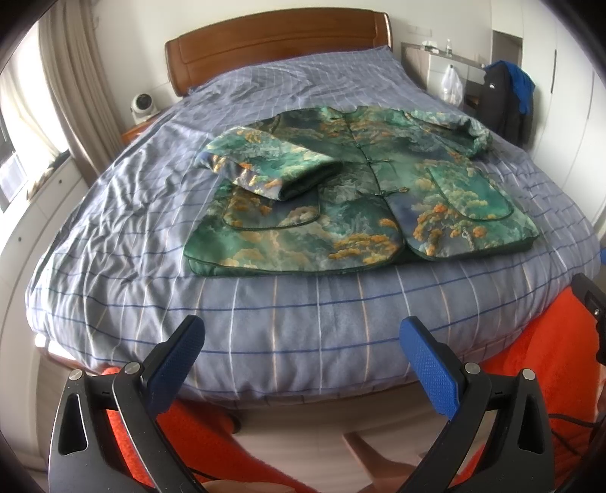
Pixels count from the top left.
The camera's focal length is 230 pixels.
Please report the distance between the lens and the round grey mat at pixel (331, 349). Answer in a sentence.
I can't find the round grey mat in this picture.
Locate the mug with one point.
There isn't a mug in this view.
